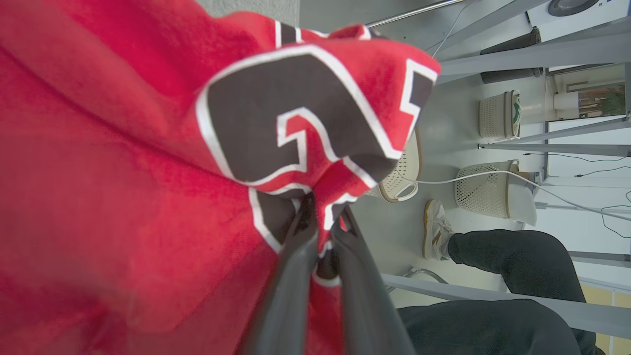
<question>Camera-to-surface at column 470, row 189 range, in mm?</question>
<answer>1157 millimetres.</answer>
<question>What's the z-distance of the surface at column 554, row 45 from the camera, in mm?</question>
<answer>528 millimetres.</answer>
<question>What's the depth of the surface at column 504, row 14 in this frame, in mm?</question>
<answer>703 millimetres.</answer>
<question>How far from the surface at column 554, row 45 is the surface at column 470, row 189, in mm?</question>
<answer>754 millimetres.</answer>
